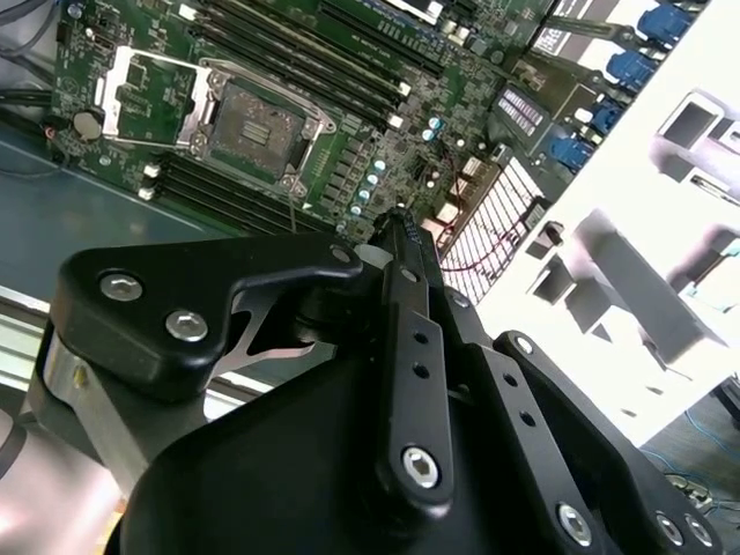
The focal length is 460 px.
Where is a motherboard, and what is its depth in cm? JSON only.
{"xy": [252, 116], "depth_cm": 32.9}
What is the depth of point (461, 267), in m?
0.29
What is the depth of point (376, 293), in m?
0.12
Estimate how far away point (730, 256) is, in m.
0.38
